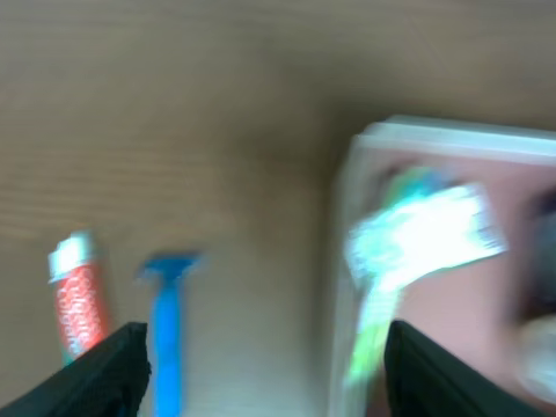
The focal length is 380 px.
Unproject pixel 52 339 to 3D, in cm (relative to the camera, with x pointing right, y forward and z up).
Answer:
(-16.9, 27.1, -9.9)

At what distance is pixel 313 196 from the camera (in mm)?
299

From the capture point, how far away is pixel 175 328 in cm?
27.2

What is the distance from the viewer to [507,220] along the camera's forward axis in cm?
29.5

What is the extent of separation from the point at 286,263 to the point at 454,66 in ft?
0.724

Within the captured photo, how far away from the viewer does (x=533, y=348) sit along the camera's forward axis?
0.802ft

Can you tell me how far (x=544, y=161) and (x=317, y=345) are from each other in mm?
186

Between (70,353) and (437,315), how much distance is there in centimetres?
27.2

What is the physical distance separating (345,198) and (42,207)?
0.244 m

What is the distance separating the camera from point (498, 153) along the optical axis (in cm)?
22.6

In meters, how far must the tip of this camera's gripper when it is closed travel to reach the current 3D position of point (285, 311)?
0.188

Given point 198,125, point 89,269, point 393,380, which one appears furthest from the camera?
point 198,125

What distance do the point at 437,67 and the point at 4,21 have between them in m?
0.394

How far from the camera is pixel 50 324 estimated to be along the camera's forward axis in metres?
0.273

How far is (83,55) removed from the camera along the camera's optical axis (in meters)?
0.327

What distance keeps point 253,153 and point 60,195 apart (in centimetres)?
16.0

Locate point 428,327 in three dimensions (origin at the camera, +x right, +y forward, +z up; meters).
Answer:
(0.108, 0.277, -0.086)

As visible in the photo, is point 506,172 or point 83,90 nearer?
point 506,172

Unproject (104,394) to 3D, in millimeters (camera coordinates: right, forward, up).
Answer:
(-34, 70, -36)

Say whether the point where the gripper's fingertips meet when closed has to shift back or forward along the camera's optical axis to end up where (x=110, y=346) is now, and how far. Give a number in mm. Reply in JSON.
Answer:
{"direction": "back", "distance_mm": 19}

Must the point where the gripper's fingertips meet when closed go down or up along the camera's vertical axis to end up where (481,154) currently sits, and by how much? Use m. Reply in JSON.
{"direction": "up", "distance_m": 0.066}

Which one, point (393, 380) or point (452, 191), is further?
point (452, 191)

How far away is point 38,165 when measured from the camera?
30.2cm

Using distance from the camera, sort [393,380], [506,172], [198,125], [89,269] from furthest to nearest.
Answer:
[198,125] → [89,269] → [506,172] → [393,380]

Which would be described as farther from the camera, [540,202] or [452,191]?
[540,202]

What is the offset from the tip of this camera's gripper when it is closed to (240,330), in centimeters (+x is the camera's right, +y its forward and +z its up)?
(-2.2, 18.0, -5.6)

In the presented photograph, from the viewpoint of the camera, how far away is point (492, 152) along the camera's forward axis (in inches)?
8.86
